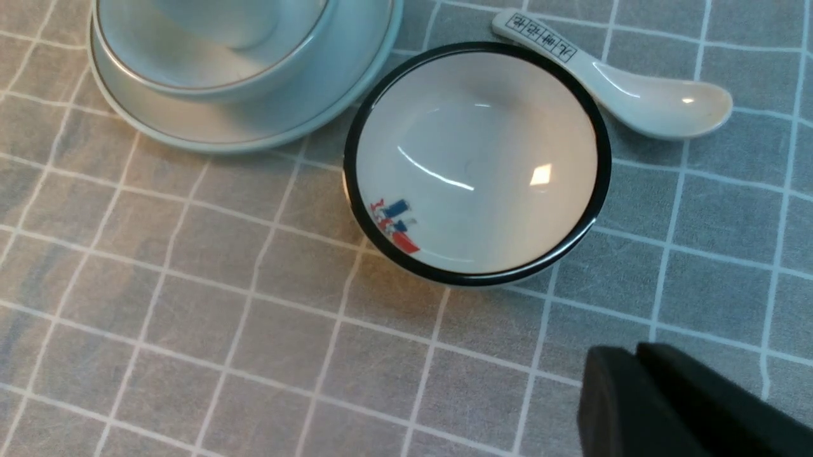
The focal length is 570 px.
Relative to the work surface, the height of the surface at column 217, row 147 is 0.016 meters.
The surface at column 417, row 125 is 0.031 meters above the work surface.
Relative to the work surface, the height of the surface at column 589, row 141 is 0.049 meters.
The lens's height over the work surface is 0.281 meters.
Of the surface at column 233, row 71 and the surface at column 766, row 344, the surface at column 766, row 344 is lower.
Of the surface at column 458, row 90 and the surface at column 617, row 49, the surface at column 458, row 90 is higher.
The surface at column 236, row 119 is 0.018 meters above the work surface.
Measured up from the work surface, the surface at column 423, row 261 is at 0.052 meters.
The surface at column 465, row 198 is 0.021 meters above the work surface.
